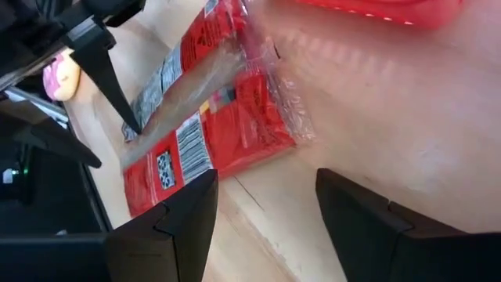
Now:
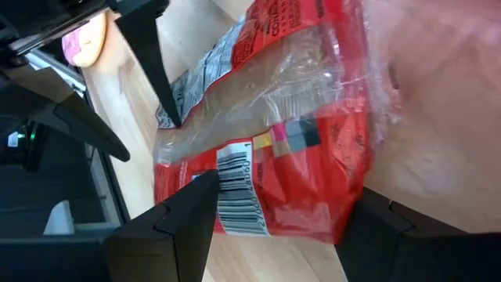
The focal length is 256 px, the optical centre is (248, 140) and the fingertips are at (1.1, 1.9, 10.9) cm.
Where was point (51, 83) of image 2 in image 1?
[27, 110]
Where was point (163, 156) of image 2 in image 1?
[130, 158]
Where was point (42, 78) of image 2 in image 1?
[20, 107]
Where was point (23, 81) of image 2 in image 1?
[3, 109]
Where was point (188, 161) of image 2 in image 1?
[152, 150]
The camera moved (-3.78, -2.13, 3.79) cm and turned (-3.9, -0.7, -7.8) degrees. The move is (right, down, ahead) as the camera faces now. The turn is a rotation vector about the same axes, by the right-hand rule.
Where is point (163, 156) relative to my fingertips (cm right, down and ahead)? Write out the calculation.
Same point in image 1: (130, 158)
Lens distortion: small
With the camera's turn undone = (130, 158) rotated by (3.9, 0.7, 7.8) degrees = (134, 125)
Disparity in y = 125 - 156 = -31 px
Pixels from centre = 125 - 140 = -15 px
Depth = (focal length * move down - pixels from centre * move ahead) / disparity = (256 * (-2.13) - (-15) * 3.79) / (-31) = (-545.28 - (-56.85)) / (-31) = -488.43 / (-31) = 15.8 cm
Right of the camera = (x - centre x) * depth / focal length = (163 - 248) * 15.8 / 256 = -5.2 cm
Down from the camera = (y - centre y) * depth / focal length = (156 - 140) * 15.8 / 256 = 1.0 cm
From the fingertips = (right, down, depth) - fingertips = (-5.2, 1.0, 15.8) - (1.1, 1.9, 10.9) = (-6.3, -0.9, 4.9) cm
Between the fingers? no
